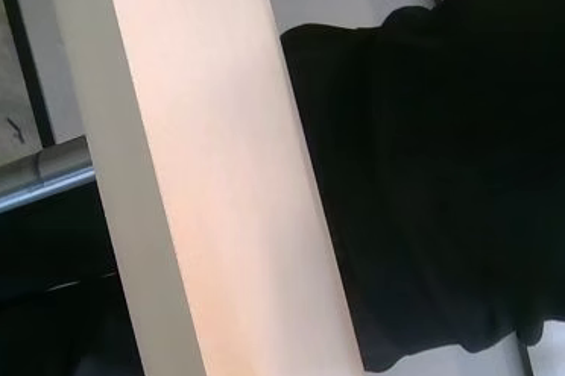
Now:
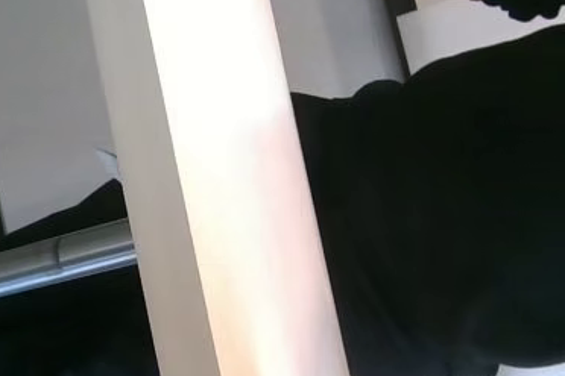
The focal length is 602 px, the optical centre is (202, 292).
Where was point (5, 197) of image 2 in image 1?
hidden
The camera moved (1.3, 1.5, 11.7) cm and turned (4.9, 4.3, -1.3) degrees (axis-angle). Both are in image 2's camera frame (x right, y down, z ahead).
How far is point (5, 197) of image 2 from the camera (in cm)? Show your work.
Same point in image 1: hidden, so can't triangulate
Depth by eye ≈ 145.8 cm
